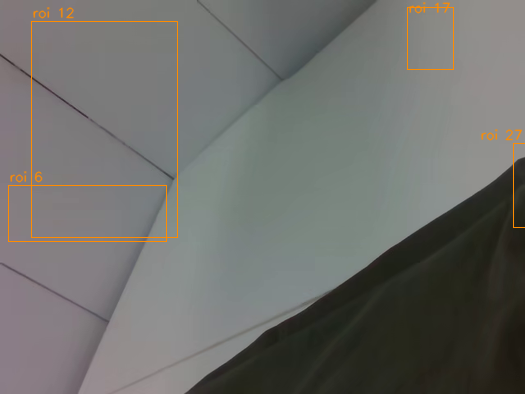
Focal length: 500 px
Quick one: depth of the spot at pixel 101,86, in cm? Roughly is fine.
101cm

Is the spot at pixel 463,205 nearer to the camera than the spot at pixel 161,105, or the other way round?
the spot at pixel 463,205

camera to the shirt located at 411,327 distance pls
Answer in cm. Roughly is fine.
36cm

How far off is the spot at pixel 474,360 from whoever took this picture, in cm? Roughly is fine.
30cm

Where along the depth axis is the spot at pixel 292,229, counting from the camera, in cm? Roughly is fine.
59cm

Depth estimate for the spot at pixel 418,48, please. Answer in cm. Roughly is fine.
61cm

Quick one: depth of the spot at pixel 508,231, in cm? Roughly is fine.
34cm

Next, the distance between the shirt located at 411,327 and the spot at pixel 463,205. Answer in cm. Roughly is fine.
11cm

